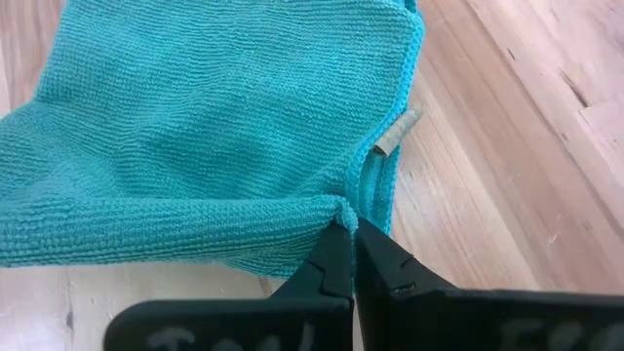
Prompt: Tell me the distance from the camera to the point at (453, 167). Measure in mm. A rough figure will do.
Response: 124

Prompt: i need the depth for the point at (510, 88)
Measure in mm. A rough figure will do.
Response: 132

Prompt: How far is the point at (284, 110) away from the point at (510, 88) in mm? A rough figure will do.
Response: 95

